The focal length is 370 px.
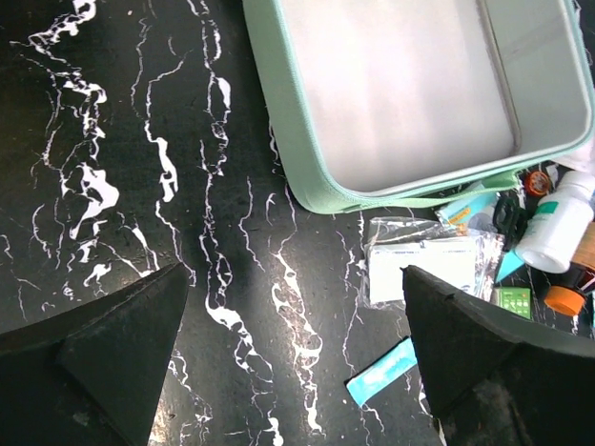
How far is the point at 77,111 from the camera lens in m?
0.287

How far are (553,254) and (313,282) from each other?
220 millimetres

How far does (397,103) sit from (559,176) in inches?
8.06

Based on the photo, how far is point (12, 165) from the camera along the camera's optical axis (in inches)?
10.77

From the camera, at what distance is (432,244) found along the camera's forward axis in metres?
0.337

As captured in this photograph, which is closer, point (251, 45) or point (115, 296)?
point (115, 296)

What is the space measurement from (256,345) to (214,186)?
0.137m

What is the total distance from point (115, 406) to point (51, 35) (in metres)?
0.309

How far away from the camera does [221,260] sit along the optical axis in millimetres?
305

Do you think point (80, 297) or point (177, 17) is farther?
point (177, 17)

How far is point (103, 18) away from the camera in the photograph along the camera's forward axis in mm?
296

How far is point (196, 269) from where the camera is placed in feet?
0.984

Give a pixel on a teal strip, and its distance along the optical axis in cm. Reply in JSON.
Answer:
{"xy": [386, 371], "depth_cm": 33.0}

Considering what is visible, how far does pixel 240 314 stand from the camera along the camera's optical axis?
30.6cm

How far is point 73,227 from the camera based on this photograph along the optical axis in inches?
11.04

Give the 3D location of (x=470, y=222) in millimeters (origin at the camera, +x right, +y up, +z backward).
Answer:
(162, 0, -347)

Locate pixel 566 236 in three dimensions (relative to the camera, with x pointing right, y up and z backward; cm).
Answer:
(24.8, -1.3, -33.9)

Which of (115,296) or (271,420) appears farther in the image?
(271,420)
